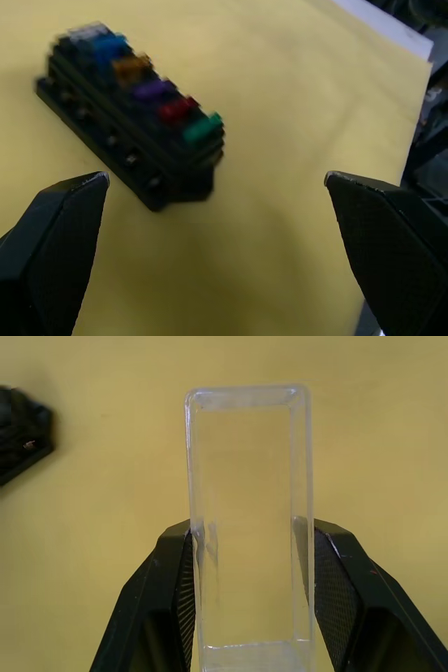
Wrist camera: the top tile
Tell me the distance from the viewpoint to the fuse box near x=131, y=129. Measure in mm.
153 mm
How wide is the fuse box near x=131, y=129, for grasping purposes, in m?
0.055 m
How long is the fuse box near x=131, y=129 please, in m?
0.112 m
